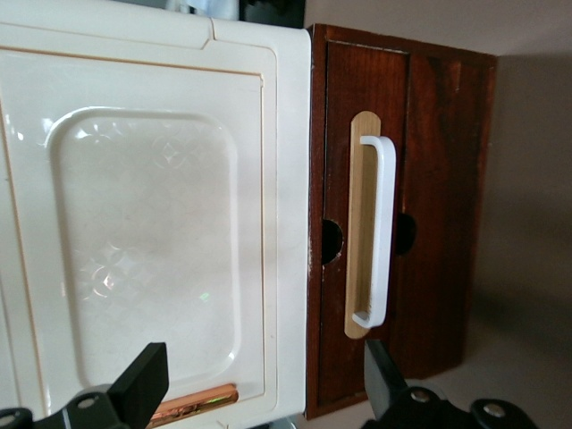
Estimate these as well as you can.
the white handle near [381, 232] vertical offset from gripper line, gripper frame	2.2 centimeters up
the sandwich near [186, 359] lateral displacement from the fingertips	can't see any sandwich
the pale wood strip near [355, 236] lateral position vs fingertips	7.2 centimeters right
